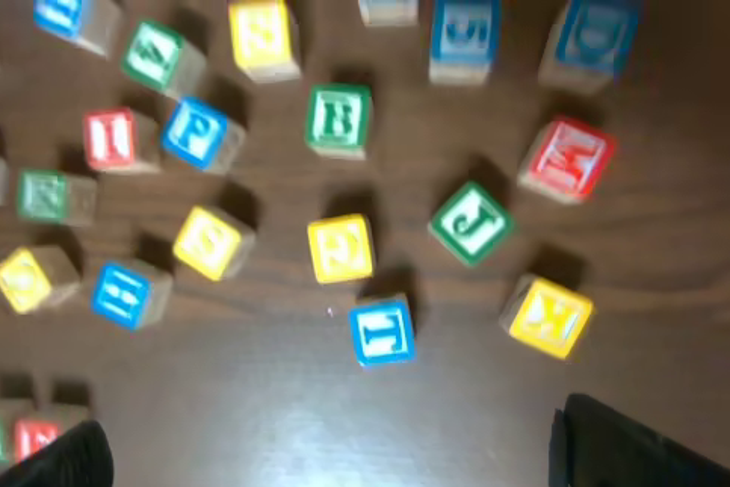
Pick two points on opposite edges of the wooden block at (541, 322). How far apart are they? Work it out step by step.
Physical size ≈ 3.2 cm
Edges: (530, 346), (560, 286)
Apparent size = √((560 - 530)² + (346 - 286)²) = 67 px
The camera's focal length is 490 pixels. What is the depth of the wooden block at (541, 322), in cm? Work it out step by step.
Depth = focal length · physical size / apparent size = 490 · 3.2 / 67 = 23.4 cm
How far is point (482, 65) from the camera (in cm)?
23.6
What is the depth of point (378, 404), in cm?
28.8
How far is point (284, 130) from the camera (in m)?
0.285
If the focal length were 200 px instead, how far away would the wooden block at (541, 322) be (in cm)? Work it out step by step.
Depth = focal length · physical size / apparent size = 200 · 3.2 / 67 = 9.6 cm
